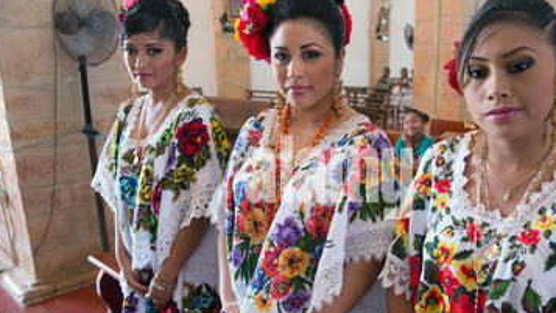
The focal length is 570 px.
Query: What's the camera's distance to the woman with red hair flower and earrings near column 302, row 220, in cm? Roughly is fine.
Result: 110 centimeters
